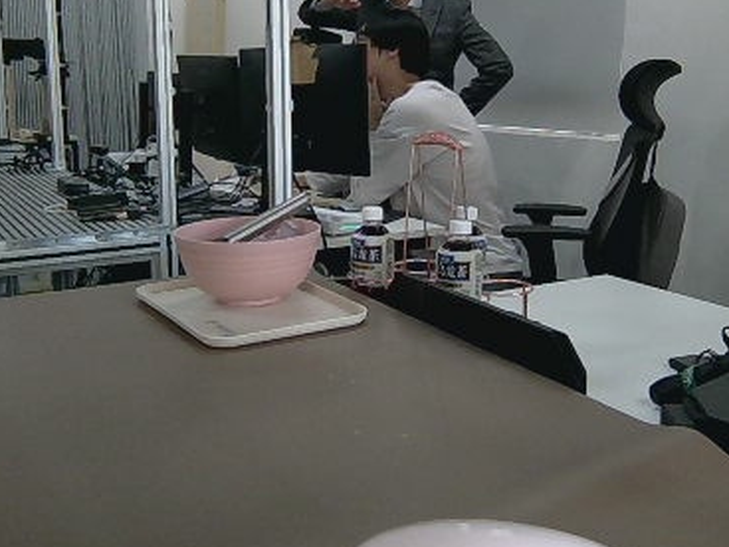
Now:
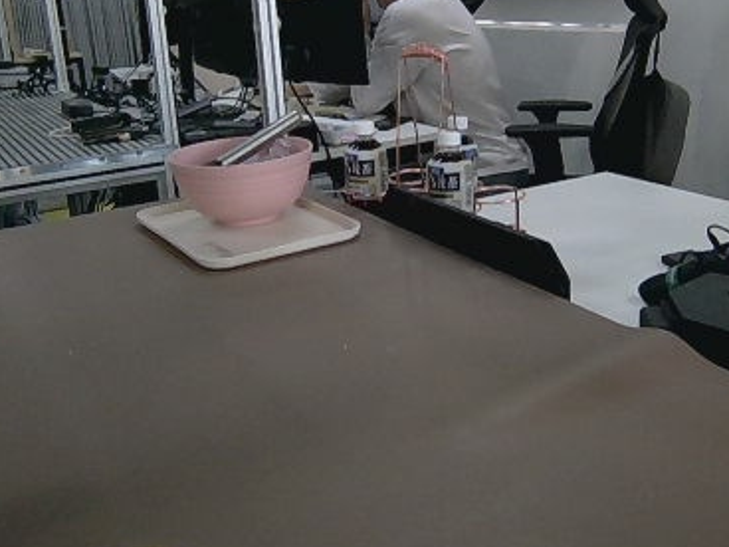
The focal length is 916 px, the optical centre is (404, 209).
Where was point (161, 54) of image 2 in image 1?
[166, 135]
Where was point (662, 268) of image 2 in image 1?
[671, 371]
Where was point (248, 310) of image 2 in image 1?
[254, 389]
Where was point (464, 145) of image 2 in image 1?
[474, 236]
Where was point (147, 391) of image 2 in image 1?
[150, 467]
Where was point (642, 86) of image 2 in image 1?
[639, 192]
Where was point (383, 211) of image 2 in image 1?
[389, 298]
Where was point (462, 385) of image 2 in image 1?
[483, 475]
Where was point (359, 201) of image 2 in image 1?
[364, 287]
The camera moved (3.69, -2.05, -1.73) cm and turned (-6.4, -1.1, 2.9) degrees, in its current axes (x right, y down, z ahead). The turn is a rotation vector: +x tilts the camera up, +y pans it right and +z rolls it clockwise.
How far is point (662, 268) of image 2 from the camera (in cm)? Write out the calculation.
Same point in image 1: (671, 371)
Lens distortion: small
With the camera's turn undone = (671, 371) rotated by (6.4, 1.1, -2.9) degrees = (692, 254)
Parallax in x = 692 - 662 = 30 px
Pixels from centre = 692 - 404 = 288 px
Depth = (focal length * move right - pixels from centre * move ahead) / parallax = (916 * 3.69 - 288 * (-1.73)) / 30 = (3380.04 - (-498.24)) / 30 = 3878.28 / 30 = 129.3 cm
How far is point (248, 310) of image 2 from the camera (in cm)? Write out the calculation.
Same point in image 1: (254, 389)
Lens distortion: small
With the camera's turn undone = (254, 389) rotated by (6.4, 1.1, -2.9) degrees = (281, 291)
Parallax in x = 281 - 248 = 33 px
Pixels from centre = 281 - 404 = -123 px
Depth = (focal length * move right - pixels from centre * move ahead) / parallax = (916 * 3.69 - (-123) * (-1.73)) / 33 = (3380.04 - 212.79) / 33 = 3167.25 / 33 = 96.0 cm
